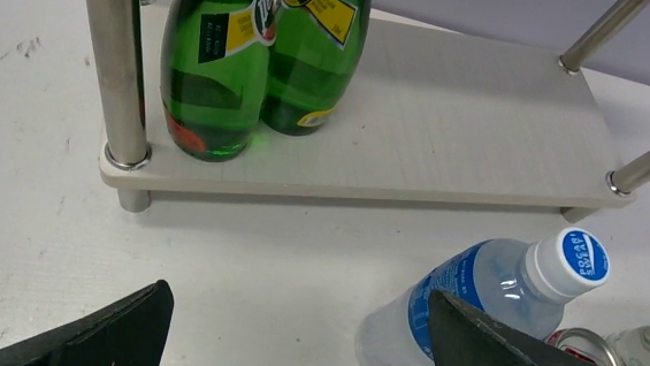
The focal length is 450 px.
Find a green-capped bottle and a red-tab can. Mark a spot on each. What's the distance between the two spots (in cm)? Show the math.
Green-capped bottle: at (219, 33), depth ≈ 23.0 cm
Red-tab can: at (585, 344), depth ≈ 27.4 cm
Offset across the image ≈ 27.4 cm
Depth offset = 27.4 − 23.0 = 4.4 cm
Distance = √(offset across the image² + depth offset²) = √(27.4² + 4.4²) = 27.8 cm
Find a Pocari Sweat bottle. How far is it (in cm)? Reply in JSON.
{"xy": [520, 281], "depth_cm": 21.9}
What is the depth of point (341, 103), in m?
0.388
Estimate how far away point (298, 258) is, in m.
0.389
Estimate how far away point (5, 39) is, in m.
0.392
